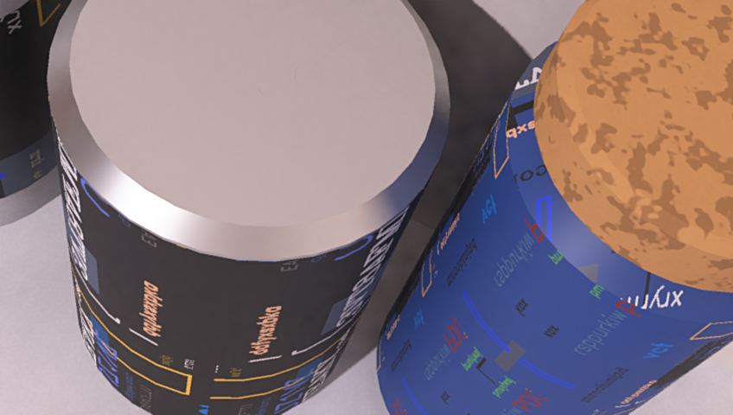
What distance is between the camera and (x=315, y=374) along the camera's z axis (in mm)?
247

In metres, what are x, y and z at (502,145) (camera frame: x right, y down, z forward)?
(0.024, -0.011, 0.179)

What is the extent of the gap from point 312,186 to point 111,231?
0.04 meters

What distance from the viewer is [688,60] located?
166 mm

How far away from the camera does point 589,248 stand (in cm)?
16.6

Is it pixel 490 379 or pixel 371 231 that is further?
pixel 490 379

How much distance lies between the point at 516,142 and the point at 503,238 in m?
0.02

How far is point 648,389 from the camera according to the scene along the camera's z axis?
200 mm

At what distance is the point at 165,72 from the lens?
179 millimetres

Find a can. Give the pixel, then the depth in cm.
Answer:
(237, 186), 17.1 cm

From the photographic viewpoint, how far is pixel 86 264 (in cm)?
20.4

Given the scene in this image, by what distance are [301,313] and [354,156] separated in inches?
1.43

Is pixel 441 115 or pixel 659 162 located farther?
pixel 441 115

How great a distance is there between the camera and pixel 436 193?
0.29m

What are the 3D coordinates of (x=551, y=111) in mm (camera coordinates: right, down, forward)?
(30, -16, 163)

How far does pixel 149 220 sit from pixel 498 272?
2.52 inches

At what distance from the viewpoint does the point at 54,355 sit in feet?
0.86

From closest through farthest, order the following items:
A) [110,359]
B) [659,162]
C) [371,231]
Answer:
[659,162] → [371,231] → [110,359]
